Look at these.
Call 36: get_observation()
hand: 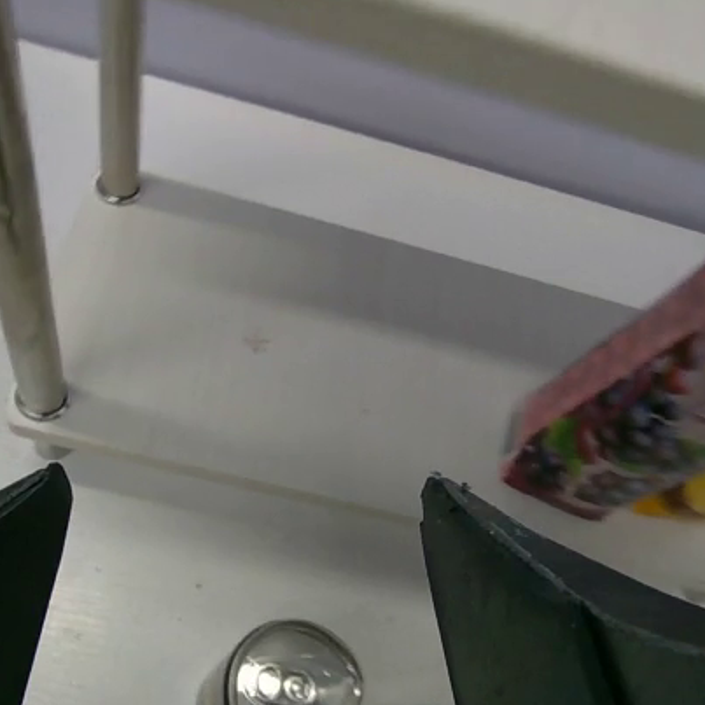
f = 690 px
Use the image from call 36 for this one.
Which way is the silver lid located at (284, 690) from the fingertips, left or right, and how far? Right: 1.1 cm
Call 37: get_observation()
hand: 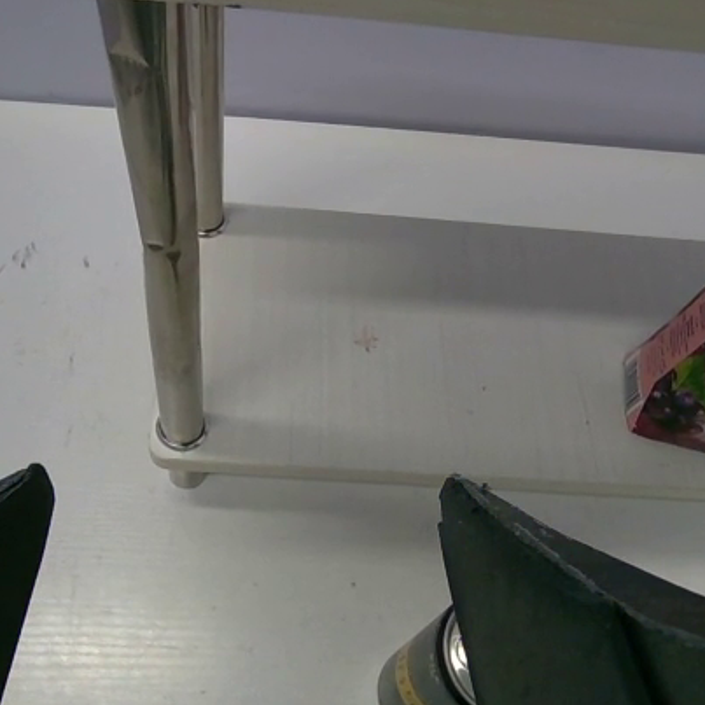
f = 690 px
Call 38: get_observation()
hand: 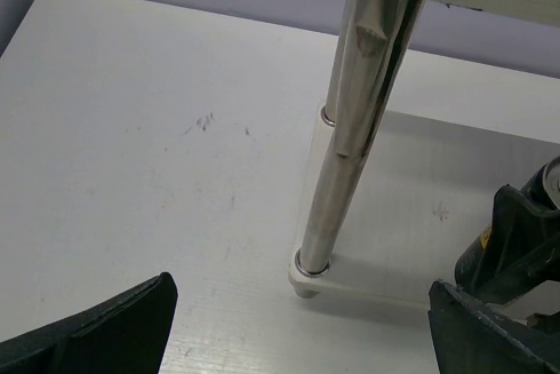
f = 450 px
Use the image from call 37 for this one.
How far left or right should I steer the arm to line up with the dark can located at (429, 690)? Right: 7.5 cm
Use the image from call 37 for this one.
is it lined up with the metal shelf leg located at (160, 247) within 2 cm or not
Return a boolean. False
